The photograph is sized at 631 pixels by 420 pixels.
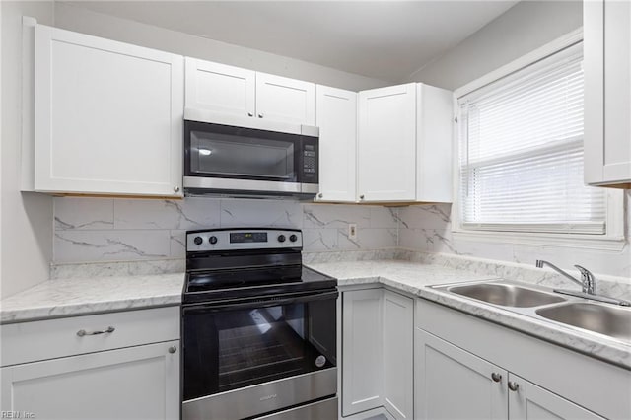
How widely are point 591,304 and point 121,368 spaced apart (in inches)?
76.3

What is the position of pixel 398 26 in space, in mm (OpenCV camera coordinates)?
(529, -1168, 1902)

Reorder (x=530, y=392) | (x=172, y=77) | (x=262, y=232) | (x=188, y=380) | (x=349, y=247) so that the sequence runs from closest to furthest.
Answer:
(x=530, y=392) → (x=188, y=380) → (x=172, y=77) → (x=262, y=232) → (x=349, y=247)

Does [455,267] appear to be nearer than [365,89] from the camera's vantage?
Yes

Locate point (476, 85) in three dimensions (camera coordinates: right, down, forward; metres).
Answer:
(1.04, -0.80, 1.93)

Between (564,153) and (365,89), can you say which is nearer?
(564,153)

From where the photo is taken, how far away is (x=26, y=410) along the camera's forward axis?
1.12 m

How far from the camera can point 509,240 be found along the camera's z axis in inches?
67.7

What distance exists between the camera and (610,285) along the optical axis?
4.14 feet

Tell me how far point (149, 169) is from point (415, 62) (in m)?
2.07

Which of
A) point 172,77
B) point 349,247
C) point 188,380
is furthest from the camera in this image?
point 349,247

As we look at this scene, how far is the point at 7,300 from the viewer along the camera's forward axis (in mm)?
1214

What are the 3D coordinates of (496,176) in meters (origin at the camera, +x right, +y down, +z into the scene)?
(1.11, -0.20, 1.83)

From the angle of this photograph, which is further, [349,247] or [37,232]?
[349,247]

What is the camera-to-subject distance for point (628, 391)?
0.77 metres

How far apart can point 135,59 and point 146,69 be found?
0.06 meters

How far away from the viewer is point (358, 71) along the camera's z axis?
8.18ft

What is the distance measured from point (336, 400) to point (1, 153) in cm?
193

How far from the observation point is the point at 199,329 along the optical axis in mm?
1351

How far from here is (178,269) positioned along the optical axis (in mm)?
1921

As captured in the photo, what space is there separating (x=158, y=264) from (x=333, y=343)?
117cm

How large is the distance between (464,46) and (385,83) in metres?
0.74

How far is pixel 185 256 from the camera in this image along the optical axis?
1.90 m
